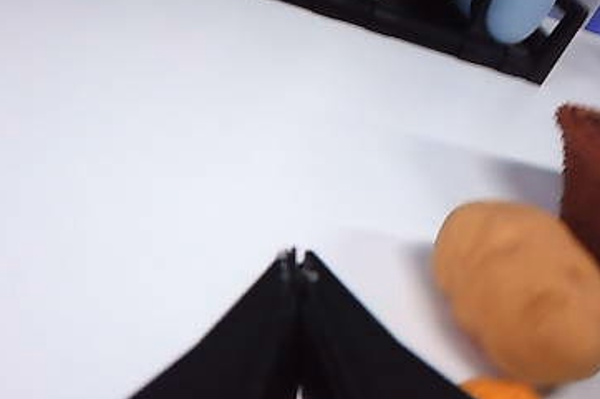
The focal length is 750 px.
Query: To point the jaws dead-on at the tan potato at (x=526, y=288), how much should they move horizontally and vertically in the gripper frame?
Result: 9.0 centimeters to the right and 9.4 centimeters down
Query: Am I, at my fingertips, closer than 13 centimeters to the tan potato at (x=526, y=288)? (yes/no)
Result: no
